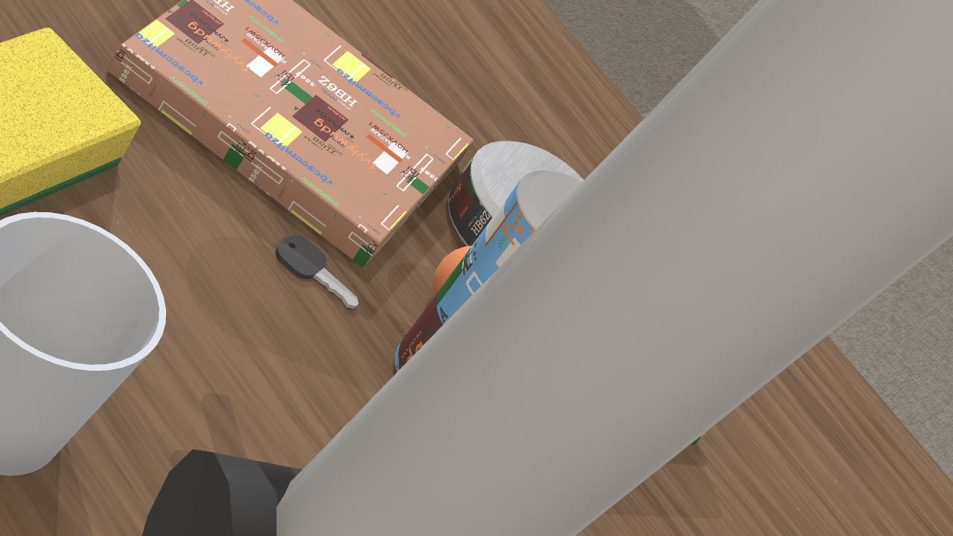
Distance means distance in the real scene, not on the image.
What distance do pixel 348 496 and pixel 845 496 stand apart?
1.748ft

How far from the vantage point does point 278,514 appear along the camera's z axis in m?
0.678

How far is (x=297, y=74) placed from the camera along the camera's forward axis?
1073mm

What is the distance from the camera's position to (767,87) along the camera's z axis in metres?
0.475

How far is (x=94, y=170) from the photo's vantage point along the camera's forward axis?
0.966 m

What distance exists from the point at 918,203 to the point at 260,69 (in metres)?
0.638

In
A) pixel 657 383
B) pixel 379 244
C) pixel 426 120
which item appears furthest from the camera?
pixel 426 120

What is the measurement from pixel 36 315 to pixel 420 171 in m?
0.288

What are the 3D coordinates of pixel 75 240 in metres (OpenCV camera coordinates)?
(-0.168, -0.011, 0.820)

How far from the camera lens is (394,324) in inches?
39.72

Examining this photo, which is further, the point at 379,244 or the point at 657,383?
the point at 379,244

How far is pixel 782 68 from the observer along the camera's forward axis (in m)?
0.470

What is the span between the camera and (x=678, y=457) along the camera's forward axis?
3.449 feet

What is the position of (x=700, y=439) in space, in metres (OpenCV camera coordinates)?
(0.123, 0.094, 1.071)

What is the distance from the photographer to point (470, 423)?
22.78 inches

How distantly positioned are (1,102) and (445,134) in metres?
0.274

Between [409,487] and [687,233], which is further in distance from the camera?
[409,487]
